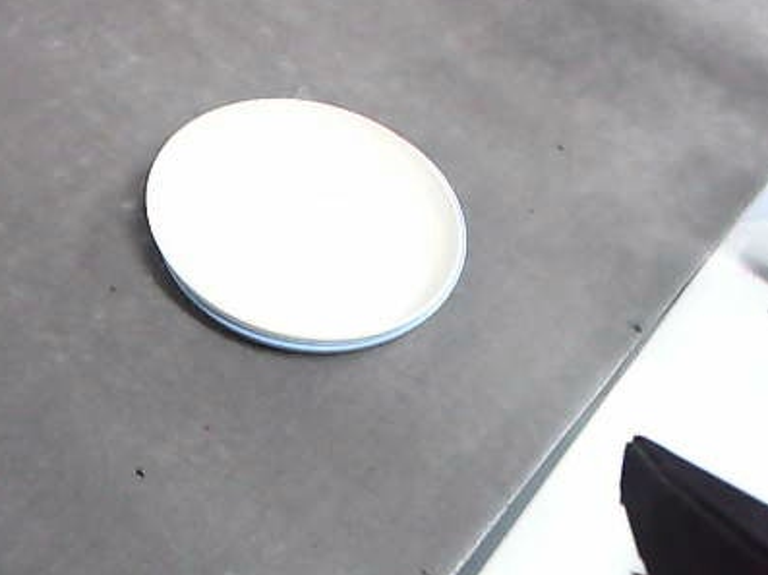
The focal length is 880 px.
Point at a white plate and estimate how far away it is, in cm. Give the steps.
Pixel: (300, 223)
Endpoints: (146, 199), (463, 252)
Size in pixels = sqrt((463 - 146)^2 + (252 - 199)^2) = 321 px
Actual size ≈ 20.4 cm
Depth = focal length * actual size / size in pixels = 880 * 20.4 / 321 = 55.9 cm
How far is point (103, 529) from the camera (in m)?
0.449
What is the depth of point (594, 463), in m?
0.504
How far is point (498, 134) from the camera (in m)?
0.669
